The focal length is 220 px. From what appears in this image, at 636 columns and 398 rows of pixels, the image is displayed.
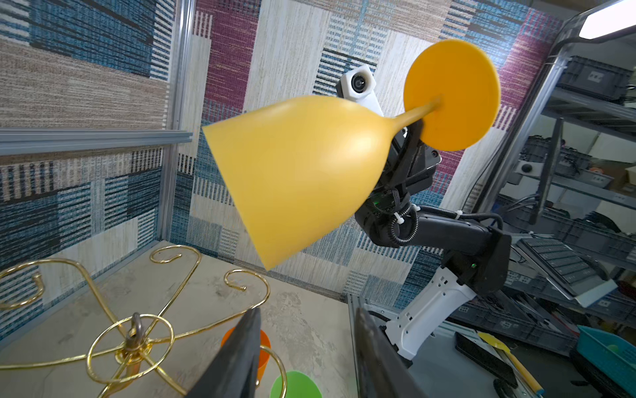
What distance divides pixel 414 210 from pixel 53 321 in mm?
762

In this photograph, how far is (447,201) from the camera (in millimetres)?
723

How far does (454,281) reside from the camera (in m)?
0.444

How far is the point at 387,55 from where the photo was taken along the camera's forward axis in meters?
0.627

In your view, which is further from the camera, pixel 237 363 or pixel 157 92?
pixel 157 92

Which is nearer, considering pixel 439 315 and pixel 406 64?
pixel 439 315

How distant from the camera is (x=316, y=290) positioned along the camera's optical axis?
2.765 feet

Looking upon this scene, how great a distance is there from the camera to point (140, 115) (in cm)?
61.8

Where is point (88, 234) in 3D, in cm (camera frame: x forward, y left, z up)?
(57.1, 55.5, -10.2)

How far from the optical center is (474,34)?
23.54 inches

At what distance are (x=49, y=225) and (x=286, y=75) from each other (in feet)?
2.161

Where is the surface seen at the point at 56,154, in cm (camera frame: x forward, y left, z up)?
(45.4, 50.8, 7.3)

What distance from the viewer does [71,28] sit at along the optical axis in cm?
40.8

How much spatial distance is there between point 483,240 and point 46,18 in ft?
2.743

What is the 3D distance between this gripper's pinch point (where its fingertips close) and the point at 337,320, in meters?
0.701

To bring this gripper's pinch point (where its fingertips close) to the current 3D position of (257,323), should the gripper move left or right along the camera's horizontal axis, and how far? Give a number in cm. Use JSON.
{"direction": "left", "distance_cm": 1.7}

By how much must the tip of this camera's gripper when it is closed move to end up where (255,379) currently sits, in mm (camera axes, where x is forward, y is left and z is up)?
(-9, 18, -16)

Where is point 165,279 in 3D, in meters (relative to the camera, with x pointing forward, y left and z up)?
(0.660, 0.413, -0.241)

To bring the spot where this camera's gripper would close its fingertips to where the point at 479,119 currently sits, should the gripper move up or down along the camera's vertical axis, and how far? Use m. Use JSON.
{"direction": "up", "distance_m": 0.098}

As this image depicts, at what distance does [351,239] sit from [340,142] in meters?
0.708

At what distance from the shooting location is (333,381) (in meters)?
0.531

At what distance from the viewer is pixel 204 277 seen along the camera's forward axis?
0.710 m

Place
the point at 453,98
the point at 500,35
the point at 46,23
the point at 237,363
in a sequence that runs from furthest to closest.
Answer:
the point at 500,35 > the point at 46,23 > the point at 453,98 > the point at 237,363

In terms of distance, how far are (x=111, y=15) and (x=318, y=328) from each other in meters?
0.871

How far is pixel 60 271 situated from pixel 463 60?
82.2 cm

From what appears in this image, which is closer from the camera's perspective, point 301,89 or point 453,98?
point 453,98

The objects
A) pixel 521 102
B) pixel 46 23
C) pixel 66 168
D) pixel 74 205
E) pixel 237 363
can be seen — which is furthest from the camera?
pixel 521 102
